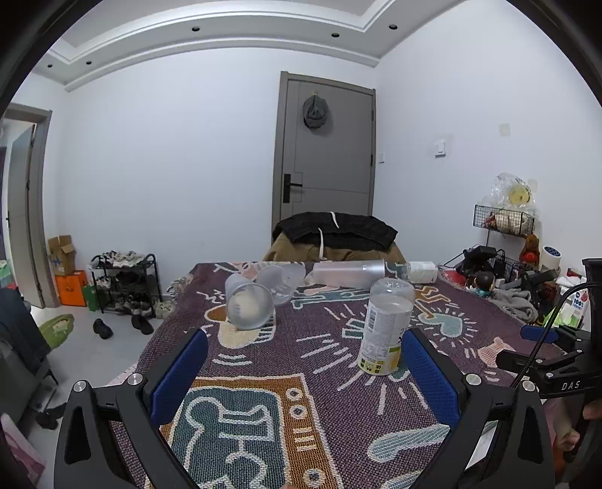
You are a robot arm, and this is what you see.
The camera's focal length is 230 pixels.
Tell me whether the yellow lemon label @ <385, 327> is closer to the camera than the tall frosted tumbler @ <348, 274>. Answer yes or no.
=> Yes
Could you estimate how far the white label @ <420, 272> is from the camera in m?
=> Close to 0.616 meters.
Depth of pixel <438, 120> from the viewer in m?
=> I'd say 1.040 meters.
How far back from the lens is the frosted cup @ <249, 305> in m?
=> Depth: 0.383 meters.
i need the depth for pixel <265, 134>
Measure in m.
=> It's 1.635 meters away.
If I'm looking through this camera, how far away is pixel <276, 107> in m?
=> Maybe 1.581 meters.
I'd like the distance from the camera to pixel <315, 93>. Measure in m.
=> Close to 1.584 meters.
